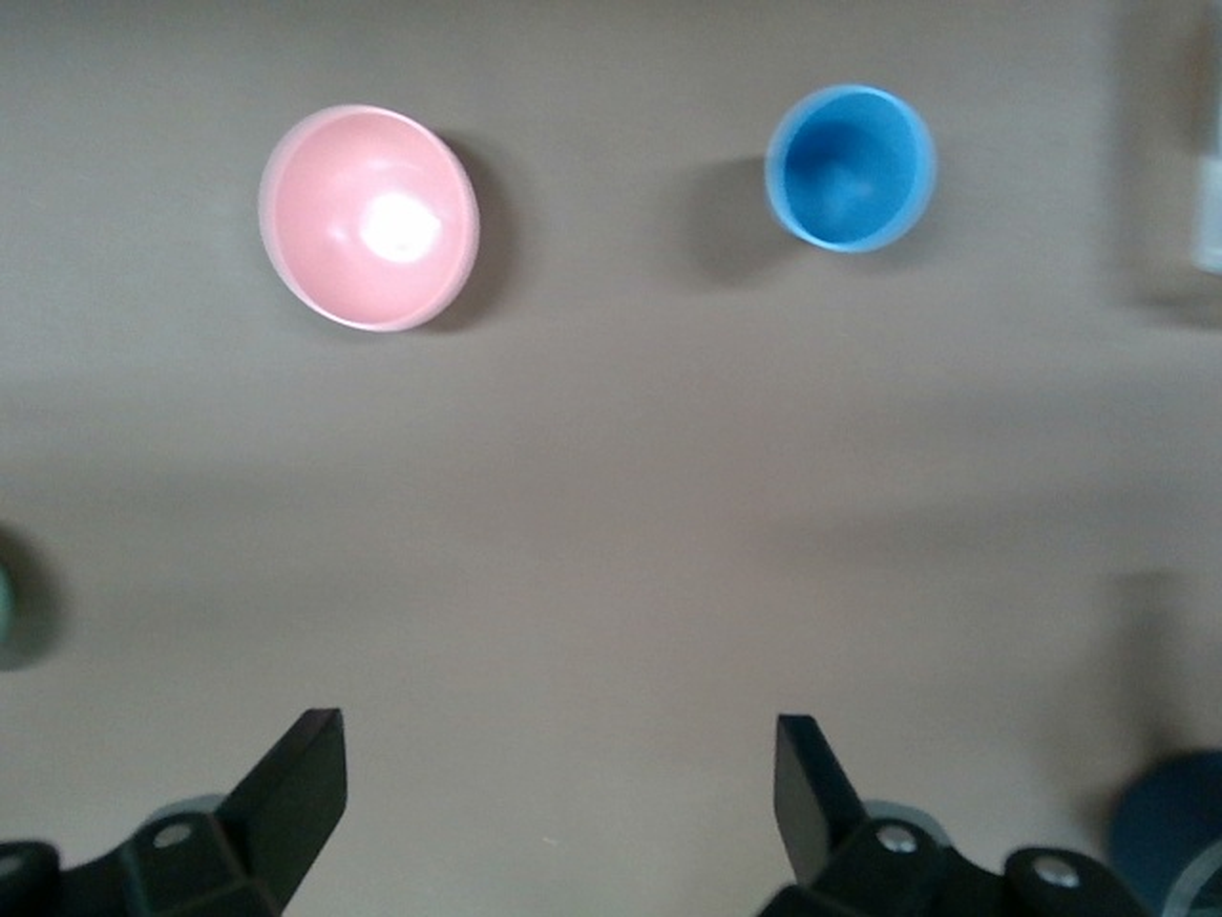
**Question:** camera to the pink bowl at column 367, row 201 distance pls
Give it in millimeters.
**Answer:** 505 mm

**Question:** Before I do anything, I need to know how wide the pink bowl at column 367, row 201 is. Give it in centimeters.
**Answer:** 13.9 cm

